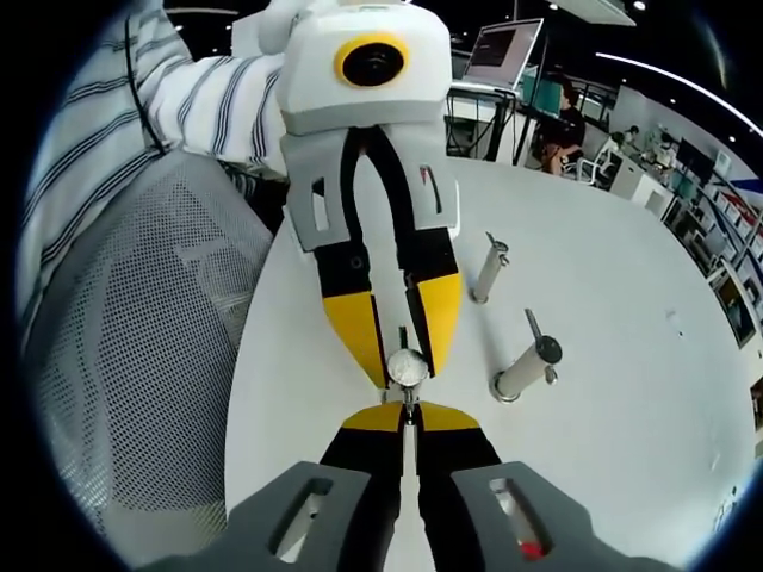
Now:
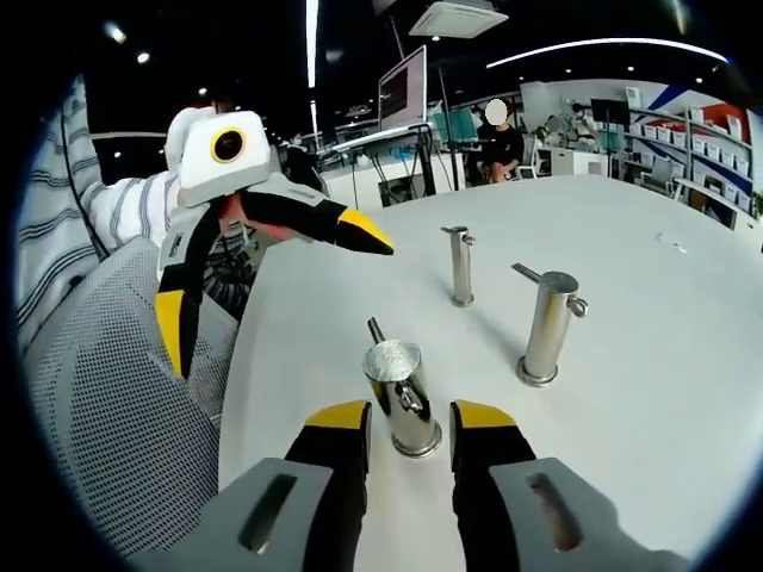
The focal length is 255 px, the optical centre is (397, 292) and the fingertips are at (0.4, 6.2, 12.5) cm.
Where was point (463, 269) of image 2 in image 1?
[489, 275]
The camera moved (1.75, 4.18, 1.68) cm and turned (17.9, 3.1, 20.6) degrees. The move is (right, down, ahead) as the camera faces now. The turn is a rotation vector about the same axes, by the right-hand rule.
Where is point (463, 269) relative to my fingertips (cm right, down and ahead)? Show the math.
Same point in image 1: (489, 275)
Lens distortion: small
Without the rotation = (489, 275) rotated by (-17.9, -3.1, -20.6) degrees = (477, 325)
Disparity in y = 325 − 269 = 56 px
Pixels from centre = 325 − 292 = 33 px
Depth = (focal length × move down − pixels from centre × move ahead) ÷ disparity = (255 × 4.18 − 33 × 1.68) ÷ 56 = (1065.9 − 55.44) ÷ 56 = 1010.46 ÷ 56 = 18.0 cm
Right of the camera = (x − centre x) × depth ÷ focal length = (463 − 397) × 18.0 ÷ 255 = 4.7 cm
Down from the camera = (y − centre y) × depth ÷ focal length = (269 − 292) × 18.0 ÷ 255 = -1.6 cm
Offset = (right, down, depth) − fingertips = (4.7, -1.6, 18.0) − (0.4, 6.2, 12.5) = (4.3, -7.8, 5.5) cm
Between the fingers? no
